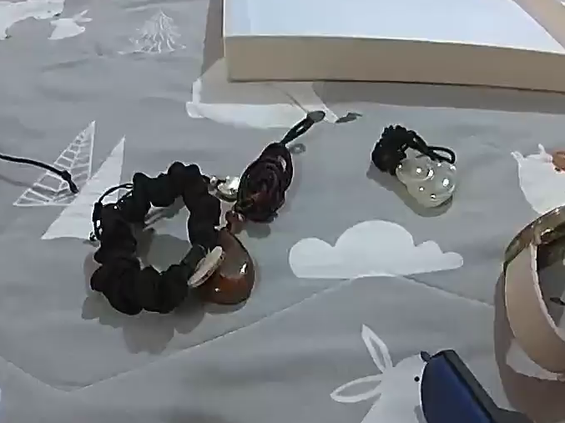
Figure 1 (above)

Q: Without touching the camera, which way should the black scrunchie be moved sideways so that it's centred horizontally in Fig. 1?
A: right
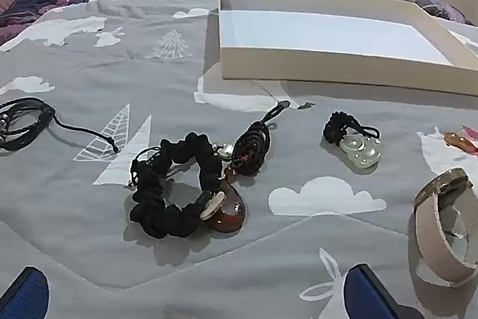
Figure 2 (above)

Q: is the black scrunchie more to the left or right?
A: left
